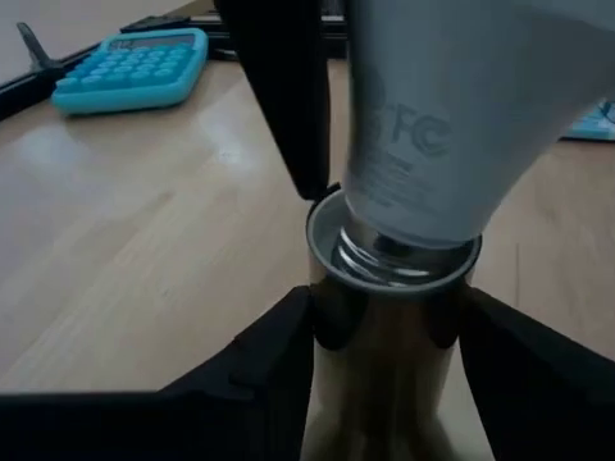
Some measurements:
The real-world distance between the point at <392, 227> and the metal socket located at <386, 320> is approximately 2.3 centimeters.
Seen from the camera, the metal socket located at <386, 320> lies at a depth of 8.7 centimeters.
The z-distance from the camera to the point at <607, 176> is 22.7 centimeters.
